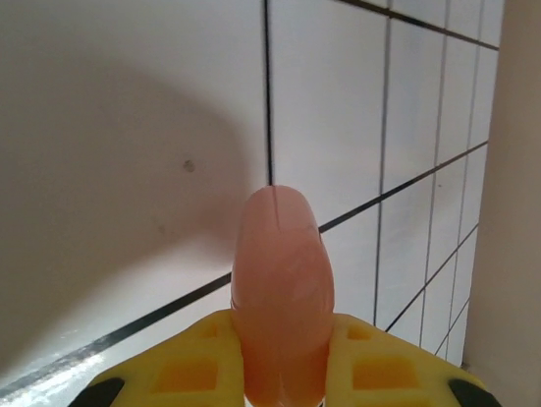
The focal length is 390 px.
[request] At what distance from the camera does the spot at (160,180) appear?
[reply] Around 10.8 cm.
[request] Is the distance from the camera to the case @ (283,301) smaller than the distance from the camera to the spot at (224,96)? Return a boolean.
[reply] True
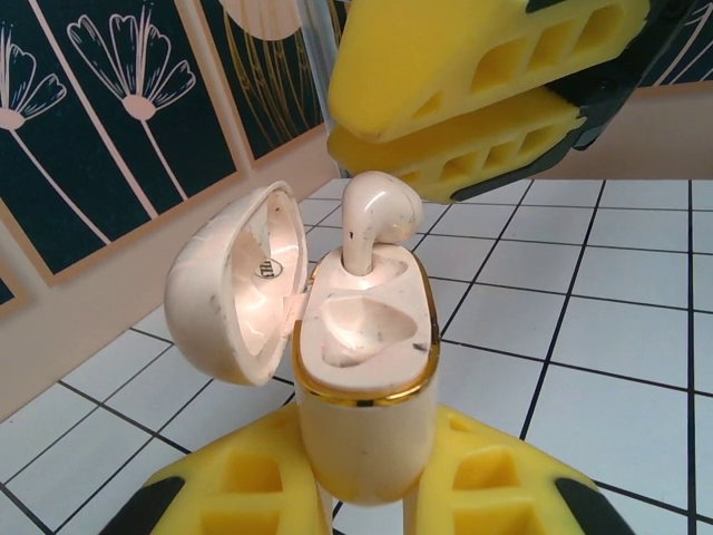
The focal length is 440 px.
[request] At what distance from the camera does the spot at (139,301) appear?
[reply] Around 59.5 cm.
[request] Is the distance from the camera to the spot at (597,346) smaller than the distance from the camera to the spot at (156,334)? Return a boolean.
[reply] True
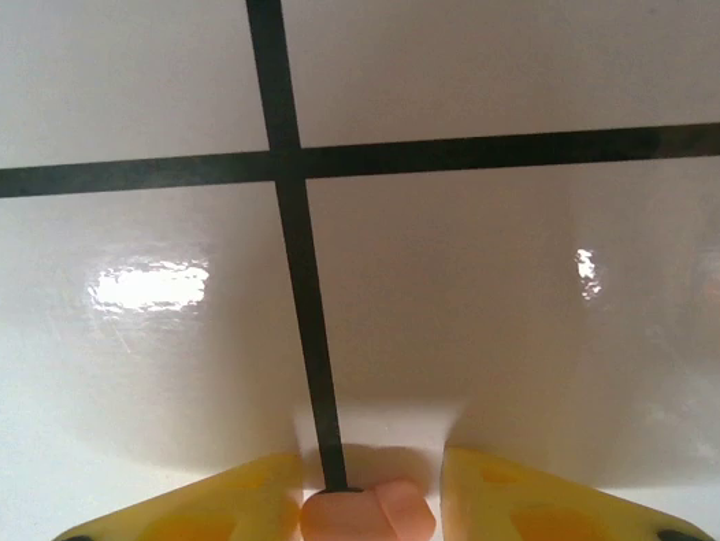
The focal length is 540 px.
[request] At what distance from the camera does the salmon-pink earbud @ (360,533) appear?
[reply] Around 9.0 cm.
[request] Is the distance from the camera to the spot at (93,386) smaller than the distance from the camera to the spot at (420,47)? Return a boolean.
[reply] False
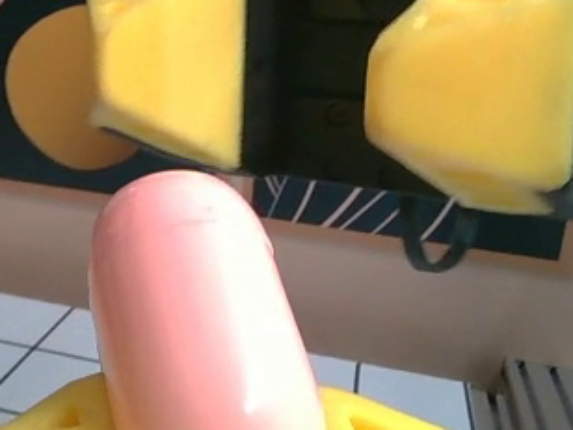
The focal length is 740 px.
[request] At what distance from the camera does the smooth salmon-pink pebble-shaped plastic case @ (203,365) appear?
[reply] Around 6.8 cm.
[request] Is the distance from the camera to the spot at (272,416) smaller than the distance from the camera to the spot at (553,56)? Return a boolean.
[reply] True
